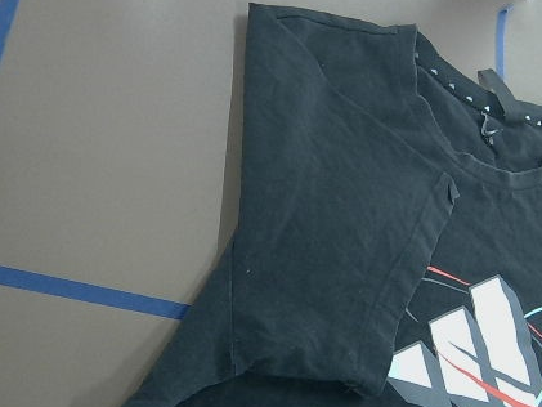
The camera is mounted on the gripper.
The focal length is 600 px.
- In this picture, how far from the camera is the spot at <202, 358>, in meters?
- 0.335 meters from the camera.
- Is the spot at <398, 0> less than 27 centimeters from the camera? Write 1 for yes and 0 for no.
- 0
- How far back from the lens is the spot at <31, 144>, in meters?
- The camera is 0.345 meters from the spot at <31, 144>.
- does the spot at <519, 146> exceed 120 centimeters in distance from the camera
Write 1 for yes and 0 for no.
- 0
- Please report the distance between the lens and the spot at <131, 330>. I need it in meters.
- Looks like 0.338 meters.
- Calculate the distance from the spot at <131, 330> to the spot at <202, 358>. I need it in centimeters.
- My estimate is 4.4 centimeters.
